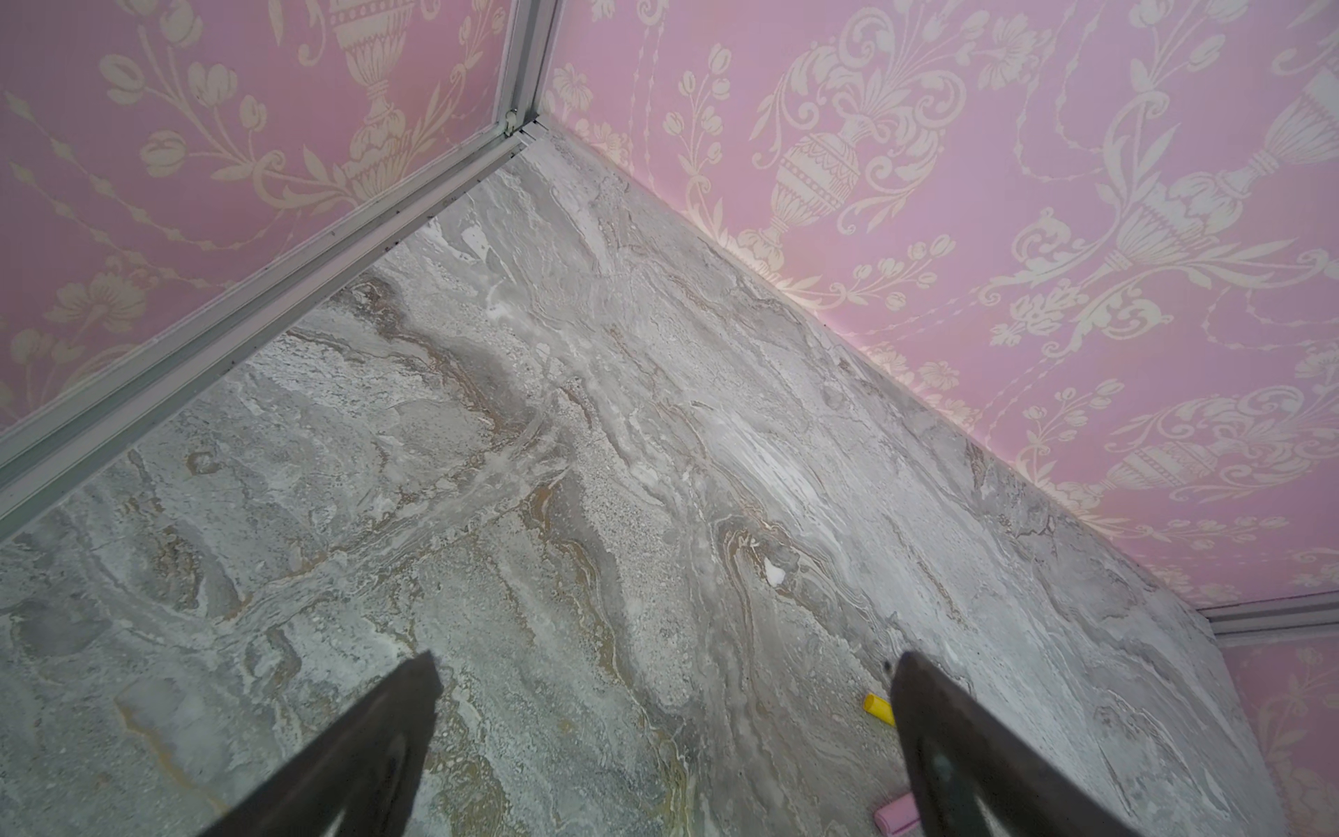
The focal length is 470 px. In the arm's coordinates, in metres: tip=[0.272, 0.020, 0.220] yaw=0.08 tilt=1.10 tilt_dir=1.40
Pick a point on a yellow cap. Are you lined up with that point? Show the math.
Yellow cap: at (876, 704)
Where the gripper would land if it went straight down: (479, 719)
Offset right in the picture ≈ 0.282 m
Offset up in the picture ≈ 0.011 m
Picture right, in the arm's axes = (cos(yaw), sin(yaw)) = (cos(0.08), sin(0.08)) = (0.997, 0.080)
Picture up, in the arm's axes = (-sin(yaw), cos(yaw)) = (-0.080, 0.997)
Move = offset right × picture right + offset up × picture up = 0.282 × (0.997, 0.080) + 0.011 × (-0.080, 0.997) = (0.280, 0.034) m
Goal = tip + move = (0.272, 0.020) + (0.280, 0.034) = (0.552, 0.054) m
Length of the move = √(0.280² + 0.034²) = 0.282 m
Lined up (within 0.02 m)? 0.282 ≥ 0.02, so no
